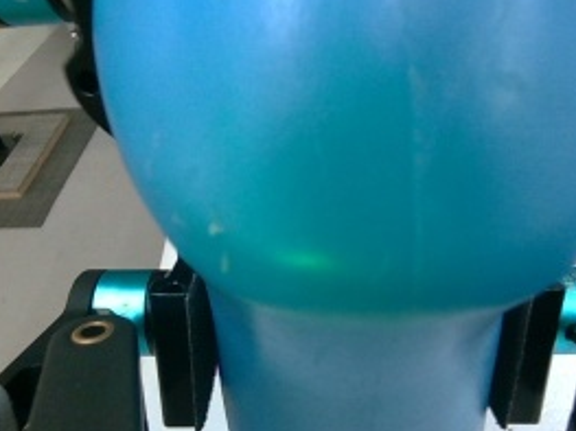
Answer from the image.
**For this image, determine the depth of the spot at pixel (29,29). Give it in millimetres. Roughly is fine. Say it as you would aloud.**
Two thousand five hundred forty-nine millimetres

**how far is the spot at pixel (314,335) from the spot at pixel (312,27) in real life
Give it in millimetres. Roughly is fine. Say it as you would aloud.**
Thirty-eight millimetres

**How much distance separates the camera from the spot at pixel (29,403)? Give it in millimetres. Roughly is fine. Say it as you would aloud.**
Seventy-four millimetres

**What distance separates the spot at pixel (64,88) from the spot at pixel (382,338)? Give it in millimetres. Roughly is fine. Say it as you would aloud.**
Two thousand two hundred twenty-seven millimetres

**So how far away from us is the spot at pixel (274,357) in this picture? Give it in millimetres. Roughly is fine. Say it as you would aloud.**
Seventy millimetres

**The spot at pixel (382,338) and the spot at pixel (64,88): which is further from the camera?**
The spot at pixel (64,88)

